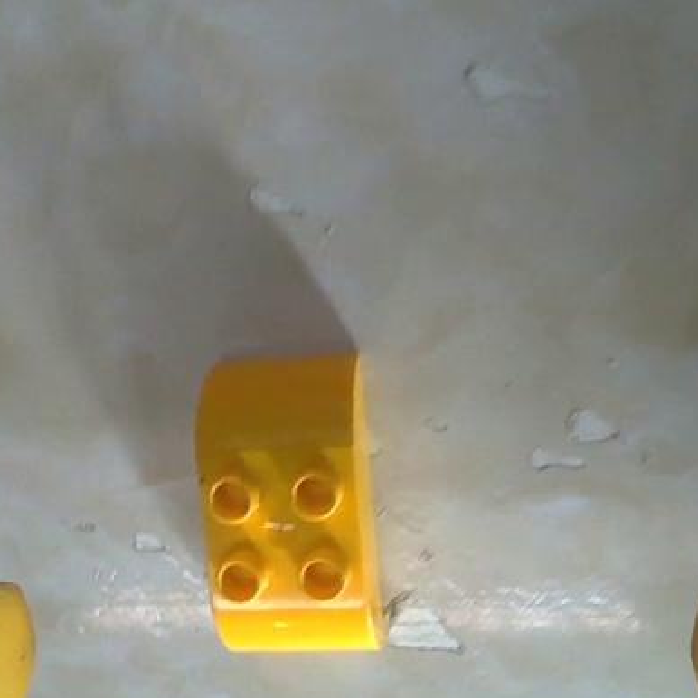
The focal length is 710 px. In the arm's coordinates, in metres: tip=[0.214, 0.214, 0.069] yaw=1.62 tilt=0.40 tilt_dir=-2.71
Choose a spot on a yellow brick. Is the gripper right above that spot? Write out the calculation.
Yellow brick: pixel (281, 434)
Spot straight below the gripper: (406, 492)
Offset right in the picture ≈ -0.022 m
Offset up in the picture ≈ 0.016 m
Picture right, in the arm's axes = (cos(yaw), sin(yaw)) = (cos(1.62), sin(1.62)) = (-0.049, 0.999)
Picture up, in the arm's axes = (-sin(yaw), cos(yaw)) = (-0.999, -0.049)
Move = offset right * picture right + offset up * picture up = -0.022 * (-0.049, 0.999) + 0.016 * (-0.999, -0.049) = (-0.015, -0.023) m
Goal = tip + move = (0.214, 0.214) + (-0.015, -0.023) = (0.199, 0.191) m
Length of the move = sqrt((-0.015)^2 + (-0.023)^2) = 0.027 m
Lined up (within 0.02 m)? 0.027 >= 0.02, so no
